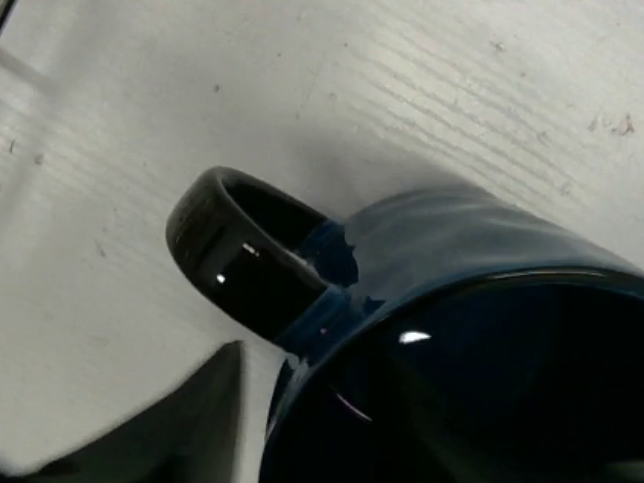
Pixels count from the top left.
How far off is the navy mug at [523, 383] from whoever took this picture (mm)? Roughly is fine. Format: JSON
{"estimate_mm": 183}
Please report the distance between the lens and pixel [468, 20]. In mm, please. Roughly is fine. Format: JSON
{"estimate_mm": 160}
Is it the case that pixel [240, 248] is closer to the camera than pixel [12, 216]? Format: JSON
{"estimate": true}
